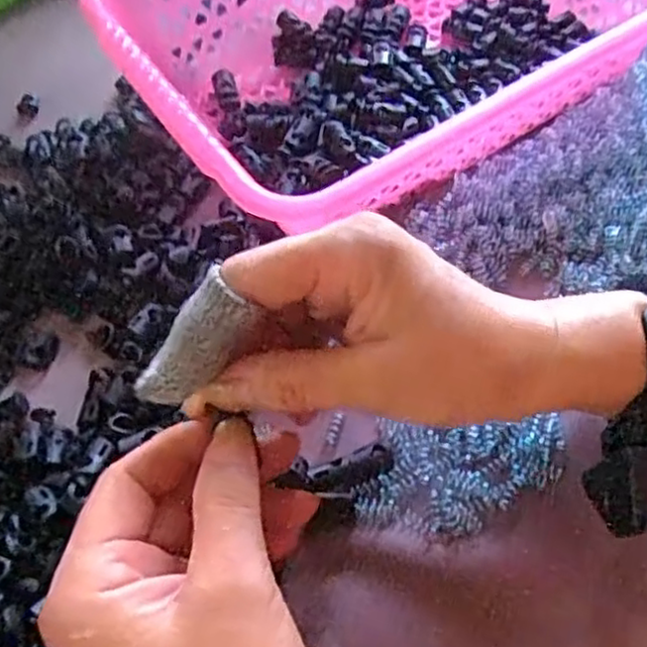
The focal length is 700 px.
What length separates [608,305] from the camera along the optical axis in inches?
10.36

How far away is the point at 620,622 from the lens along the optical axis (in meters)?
0.268

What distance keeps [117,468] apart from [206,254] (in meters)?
0.166

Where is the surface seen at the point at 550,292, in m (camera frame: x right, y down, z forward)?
(0.120, -0.016, 0.356)

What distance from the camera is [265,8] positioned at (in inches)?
18.61

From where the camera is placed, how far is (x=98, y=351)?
1.219 ft

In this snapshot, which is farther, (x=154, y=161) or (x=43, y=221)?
(x=154, y=161)

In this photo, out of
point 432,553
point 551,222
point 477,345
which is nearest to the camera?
point 477,345

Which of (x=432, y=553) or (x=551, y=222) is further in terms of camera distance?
(x=551, y=222)

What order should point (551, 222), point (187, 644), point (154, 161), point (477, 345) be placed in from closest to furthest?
point (187, 644) < point (477, 345) < point (551, 222) < point (154, 161)

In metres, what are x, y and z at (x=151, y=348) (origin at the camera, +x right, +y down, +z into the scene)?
(-0.079, 0.012, 0.352)

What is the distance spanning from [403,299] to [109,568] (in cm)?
12.0

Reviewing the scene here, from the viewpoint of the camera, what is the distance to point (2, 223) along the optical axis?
399mm

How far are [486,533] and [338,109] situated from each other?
0.861 feet

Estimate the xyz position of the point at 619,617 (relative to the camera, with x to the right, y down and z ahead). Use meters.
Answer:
(0.121, 0.120, 0.269)

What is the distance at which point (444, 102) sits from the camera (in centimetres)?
43.1

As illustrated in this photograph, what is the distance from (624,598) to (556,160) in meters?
0.232

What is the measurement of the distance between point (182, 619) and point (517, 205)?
271 millimetres

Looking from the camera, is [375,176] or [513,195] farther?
[513,195]

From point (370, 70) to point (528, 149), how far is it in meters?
0.112

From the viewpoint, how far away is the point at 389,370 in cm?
23.3

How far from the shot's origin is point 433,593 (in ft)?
0.940

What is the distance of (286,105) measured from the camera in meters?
0.440
